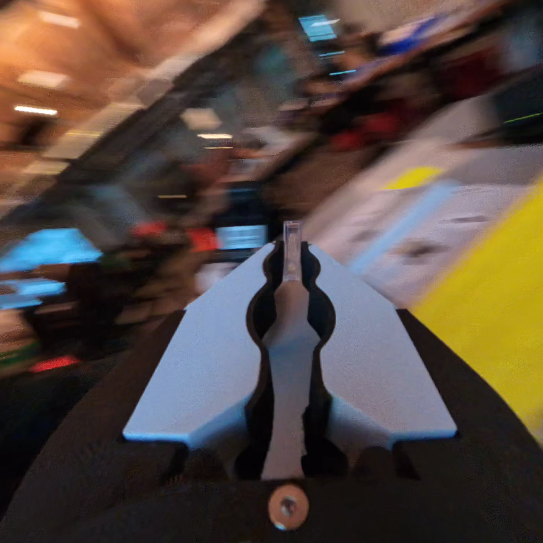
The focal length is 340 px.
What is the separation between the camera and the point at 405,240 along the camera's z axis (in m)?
0.390

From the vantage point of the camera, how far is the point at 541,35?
2103mm

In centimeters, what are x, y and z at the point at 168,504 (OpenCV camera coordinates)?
(-1.5, 3.5, 5.2)

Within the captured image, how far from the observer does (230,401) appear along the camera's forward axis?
0.071 meters

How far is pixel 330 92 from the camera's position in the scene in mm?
4311

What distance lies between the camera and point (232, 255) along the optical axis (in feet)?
1.291

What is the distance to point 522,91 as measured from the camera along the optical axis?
0.398 meters

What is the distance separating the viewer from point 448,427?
6.3 cm

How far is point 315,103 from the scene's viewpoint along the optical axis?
474.9 centimetres

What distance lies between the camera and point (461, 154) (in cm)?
47.9

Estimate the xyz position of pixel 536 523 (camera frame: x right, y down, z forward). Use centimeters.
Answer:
(4.1, 3.8, 4.9)
